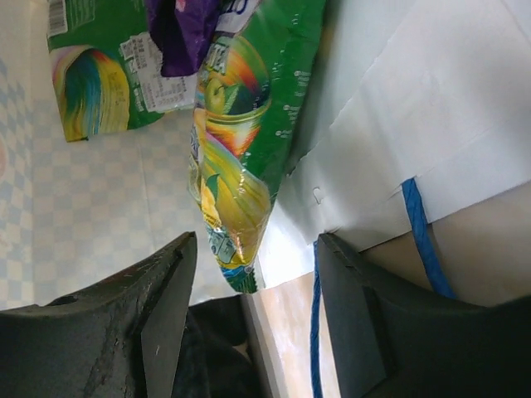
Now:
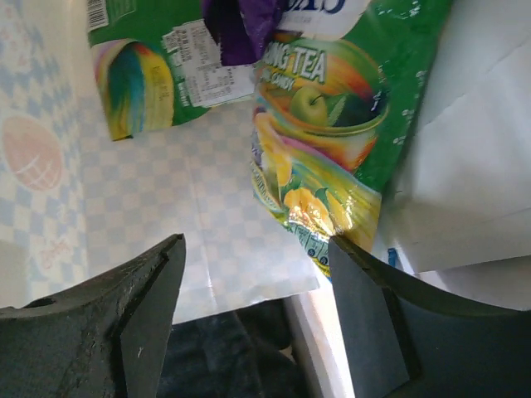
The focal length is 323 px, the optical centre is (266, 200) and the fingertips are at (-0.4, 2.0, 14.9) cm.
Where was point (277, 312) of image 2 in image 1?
[233, 310]
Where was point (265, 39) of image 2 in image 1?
[198, 53]
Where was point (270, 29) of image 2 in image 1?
[202, 44]
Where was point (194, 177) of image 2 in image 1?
[147, 179]
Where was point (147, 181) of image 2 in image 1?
[99, 181]
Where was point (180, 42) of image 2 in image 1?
[136, 50]
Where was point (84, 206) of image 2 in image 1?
[31, 204]
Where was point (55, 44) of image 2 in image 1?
[11, 47]
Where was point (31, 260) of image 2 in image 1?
out of view
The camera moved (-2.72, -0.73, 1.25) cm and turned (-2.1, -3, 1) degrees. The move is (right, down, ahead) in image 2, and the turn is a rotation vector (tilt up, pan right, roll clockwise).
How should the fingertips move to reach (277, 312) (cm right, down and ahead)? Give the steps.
In image 1: (233, 310)
Lens distortion: small
Corrected for the turn = (233, 310) rotated by (2.1, 3, -1) degrees = (252, 297)
Shift in x = 252 − 277 = -25 px
Pixels from centre = 252 − 266 = -14 px
Depth = (focal length × move right − pixels from centre × move ahead) / shift = (323 × (-2.72) − (-14) × 1.25) / (-25) = (-878.56 − (-17.5)) / (-25) = -861.06 / (-25) = 34.4 cm
Right of the camera = (x − centre x) × depth / focal length = (277 − 266) × 34.4 / 323 = 1.2 cm
Down from the camera = (y − centre y) × depth / focal length = (312 − 200) × 34.4 / 323 = 11.9 cm
From the fingertips = (right, down, depth) − fingertips = (1.2, 11.9, 34.4) − (-0.4, 2.0, 14.9) = (1.6, 9.9, 19.5) cm
Would closing now pinch that exact spot? no
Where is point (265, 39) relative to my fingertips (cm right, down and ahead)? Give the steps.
In image 1: (198, 53)
Lens distortion: small
Corrected for the turn = (198, 53) rotated by (2.1, 3, -1) degrees = (212, 41)
Shift in x = 212 − 265 = -53 px
Pixels from centre = 212 − 266 = -54 px
Depth = (focal length × move right − pixels from centre × move ahead) / shift = (323 × (-2.72) − (-54) × 1.25) / (-53) = (-878.56 − (-67.5)) / (-53) = -811.06 / (-53) = 15.3 cm
Right of the camera = (x − centre x) × depth / focal length = (265 − 266) × 15.3 / 323 = 0.0 cm
Down from the camera = (y − centre y) × depth / focal length = (39 − 200) × 15.3 / 323 = -7.6 cm
From the fingertips = (right, down, depth) − fingertips = (0.0, -7.6, 15.3) − (-0.4, 2.0, 14.9) = (0.4, -9.6, 0.4) cm
Would closing now pinch that exact spot? no
